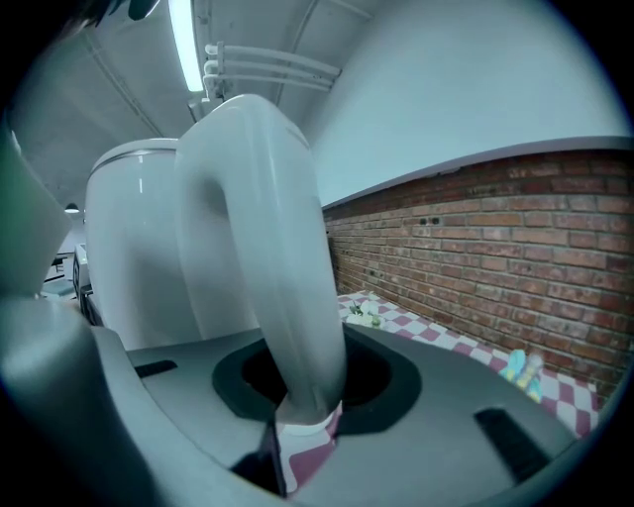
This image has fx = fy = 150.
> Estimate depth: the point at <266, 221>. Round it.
5 cm from the camera.
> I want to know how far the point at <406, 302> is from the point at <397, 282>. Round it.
Roughly 13 cm.
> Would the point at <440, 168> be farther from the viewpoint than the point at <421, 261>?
Nope.
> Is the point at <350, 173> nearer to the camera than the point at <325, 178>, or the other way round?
That's the point at <350, 173>.
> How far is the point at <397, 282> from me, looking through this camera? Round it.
Around 85 cm.
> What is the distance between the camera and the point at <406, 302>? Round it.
78 cm or so.
